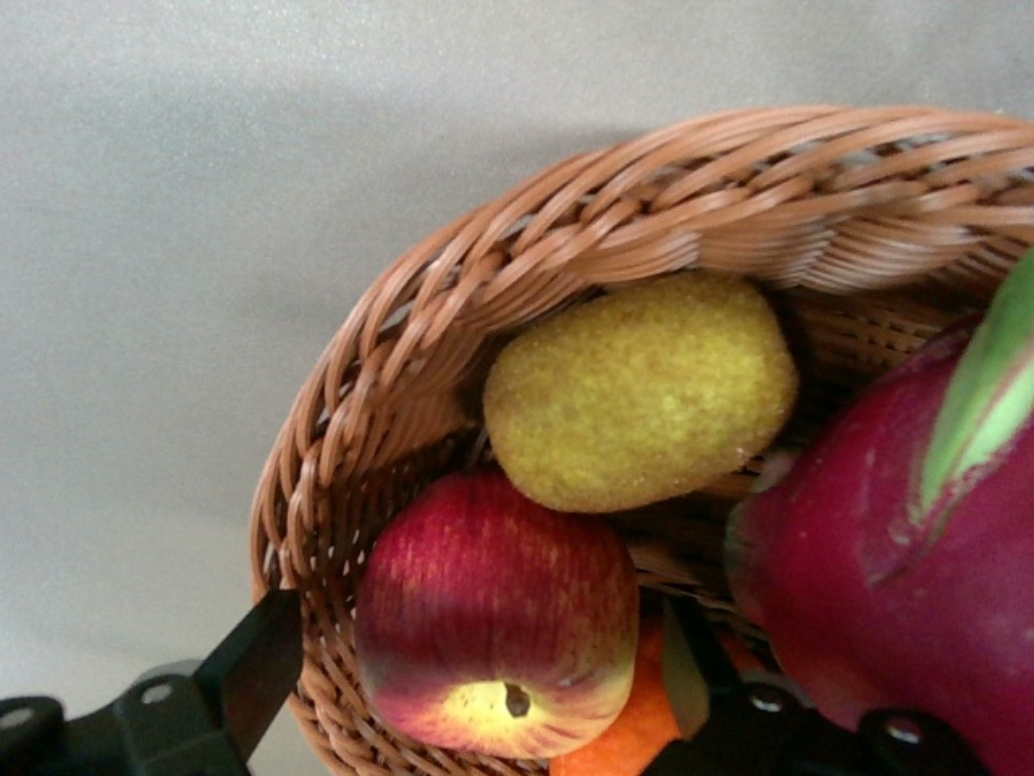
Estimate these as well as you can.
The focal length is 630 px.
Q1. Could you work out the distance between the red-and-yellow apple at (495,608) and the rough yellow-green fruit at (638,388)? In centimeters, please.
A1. 5.7

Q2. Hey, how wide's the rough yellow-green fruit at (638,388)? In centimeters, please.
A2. 4.4

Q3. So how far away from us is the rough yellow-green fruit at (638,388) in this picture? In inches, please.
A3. 4.6

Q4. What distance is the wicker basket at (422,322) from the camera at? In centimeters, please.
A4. 11.8

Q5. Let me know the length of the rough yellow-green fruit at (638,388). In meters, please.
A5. 0.063

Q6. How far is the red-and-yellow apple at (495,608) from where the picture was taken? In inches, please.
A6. 5.3

